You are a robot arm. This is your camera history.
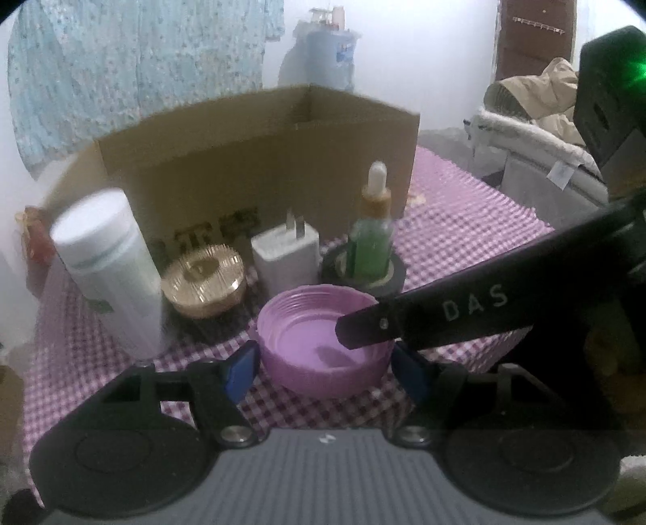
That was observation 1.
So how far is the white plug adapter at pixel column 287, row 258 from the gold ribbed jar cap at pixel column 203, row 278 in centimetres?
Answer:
Straight line: 6.4 cm.
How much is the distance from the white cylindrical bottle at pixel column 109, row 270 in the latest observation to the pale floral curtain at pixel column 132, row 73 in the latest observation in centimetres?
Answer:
Close to 139.6 cm.
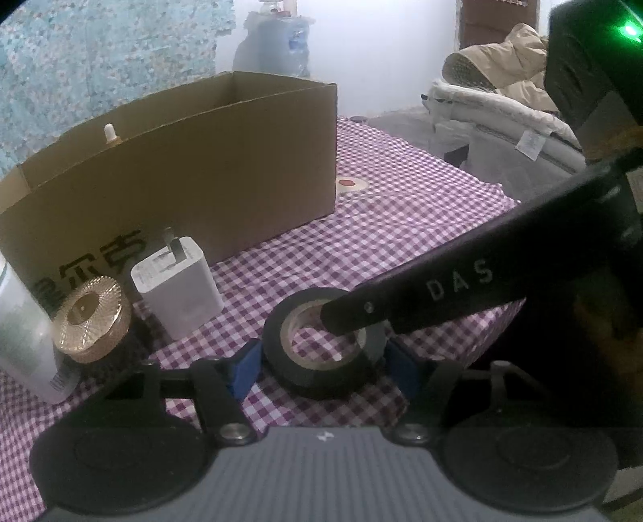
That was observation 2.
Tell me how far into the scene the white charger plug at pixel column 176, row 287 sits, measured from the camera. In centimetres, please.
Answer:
The camera is 15.9 cm from the white charger plug at pixel column 176, row 287.
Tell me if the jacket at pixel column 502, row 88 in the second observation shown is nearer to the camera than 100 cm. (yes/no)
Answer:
Yes.
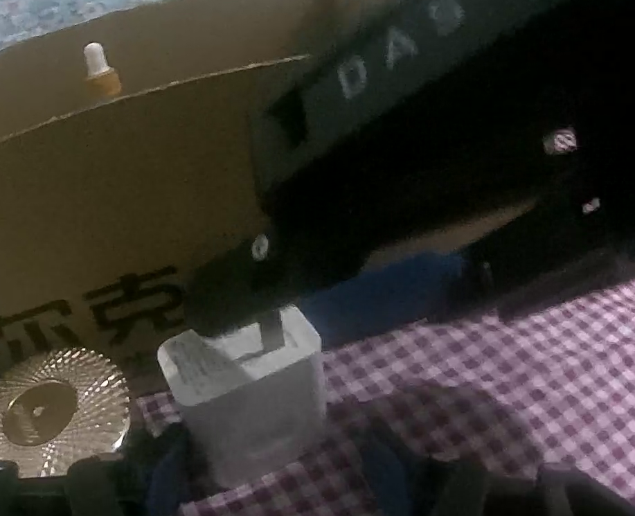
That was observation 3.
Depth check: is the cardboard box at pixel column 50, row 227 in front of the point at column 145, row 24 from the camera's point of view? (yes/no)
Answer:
Yes.
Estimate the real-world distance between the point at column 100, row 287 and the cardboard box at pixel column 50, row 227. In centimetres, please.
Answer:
My estimate is 2.7 cm.
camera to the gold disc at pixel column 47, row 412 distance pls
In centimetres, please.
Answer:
13.2 cm from the camera.
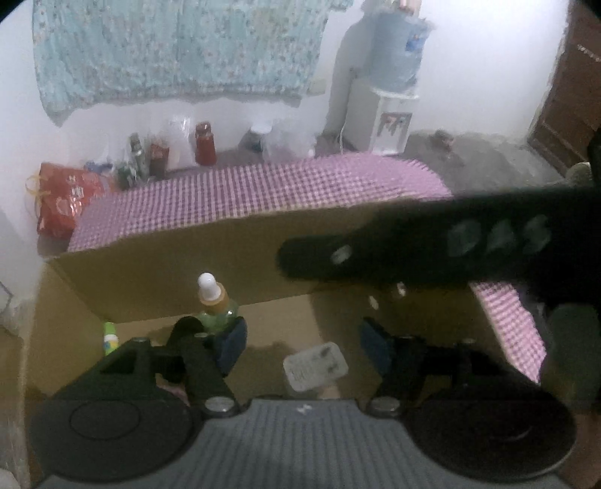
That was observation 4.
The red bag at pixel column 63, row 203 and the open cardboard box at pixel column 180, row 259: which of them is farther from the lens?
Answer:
The farther one is the red bag.
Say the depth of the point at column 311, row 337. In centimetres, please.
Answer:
About 26.5 cm from the camera.
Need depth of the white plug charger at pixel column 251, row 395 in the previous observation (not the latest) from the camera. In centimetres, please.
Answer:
The depth is 13.8 cm.
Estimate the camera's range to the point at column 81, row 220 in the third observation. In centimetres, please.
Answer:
It's about 14.3 cm away.
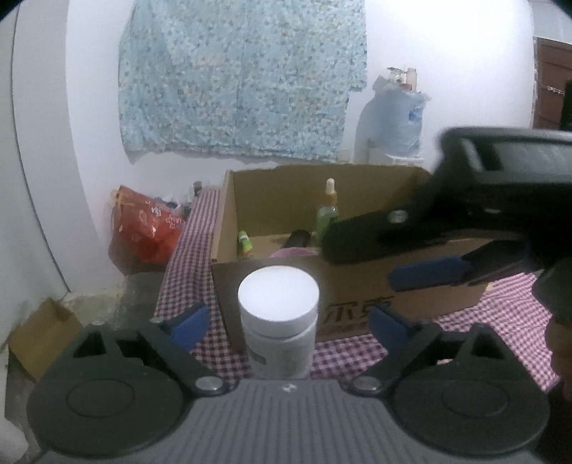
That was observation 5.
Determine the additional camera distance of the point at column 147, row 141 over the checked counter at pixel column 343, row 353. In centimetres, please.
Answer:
by 97.4 cm
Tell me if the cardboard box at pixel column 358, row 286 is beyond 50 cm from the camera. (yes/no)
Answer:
No.
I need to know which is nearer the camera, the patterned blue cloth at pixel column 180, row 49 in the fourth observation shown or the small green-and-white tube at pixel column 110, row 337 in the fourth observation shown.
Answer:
The small green-and-white tube is nearer the lens.
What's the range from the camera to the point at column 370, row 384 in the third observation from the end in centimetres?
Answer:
About 18.9 cm.
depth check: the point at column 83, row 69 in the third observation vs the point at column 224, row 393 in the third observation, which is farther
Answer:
The point at column 83, row 69 in the third observation is further.
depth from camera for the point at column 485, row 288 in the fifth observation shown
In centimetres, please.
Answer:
27.6 cm.
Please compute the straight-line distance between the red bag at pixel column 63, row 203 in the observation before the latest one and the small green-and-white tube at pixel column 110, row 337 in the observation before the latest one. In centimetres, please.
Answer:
It's about 72.5 cm.
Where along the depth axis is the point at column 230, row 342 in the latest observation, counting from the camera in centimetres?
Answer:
Looks like 24.9 cm.
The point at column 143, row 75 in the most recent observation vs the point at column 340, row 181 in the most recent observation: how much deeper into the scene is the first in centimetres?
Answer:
62.2 cm farther.
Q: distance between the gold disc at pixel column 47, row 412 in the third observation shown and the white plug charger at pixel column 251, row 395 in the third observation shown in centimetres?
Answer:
Estimated: 6.2 cm.
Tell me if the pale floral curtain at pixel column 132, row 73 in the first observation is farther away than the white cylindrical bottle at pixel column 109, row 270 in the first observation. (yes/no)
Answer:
Yes.
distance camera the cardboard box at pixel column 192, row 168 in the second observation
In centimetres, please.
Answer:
17.0 cm, roughly.
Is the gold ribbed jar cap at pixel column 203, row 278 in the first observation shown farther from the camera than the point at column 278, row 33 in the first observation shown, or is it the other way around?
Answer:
I'd go with the point at column 278, row 33 in the first observation shown.
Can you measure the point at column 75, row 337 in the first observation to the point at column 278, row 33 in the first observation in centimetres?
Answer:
It's about 160.9 cm.
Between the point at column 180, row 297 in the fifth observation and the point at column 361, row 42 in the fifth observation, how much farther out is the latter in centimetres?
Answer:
The gap is 88.4 cm.
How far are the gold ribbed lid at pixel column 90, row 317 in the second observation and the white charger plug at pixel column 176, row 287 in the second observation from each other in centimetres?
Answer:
It comes to 5.8 cm.
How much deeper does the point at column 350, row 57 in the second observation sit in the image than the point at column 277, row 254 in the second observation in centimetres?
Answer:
My estimate is 136.5 cm.
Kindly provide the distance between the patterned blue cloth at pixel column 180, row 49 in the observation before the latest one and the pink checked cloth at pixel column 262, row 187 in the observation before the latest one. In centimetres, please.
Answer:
It comes to 97.1 cm.
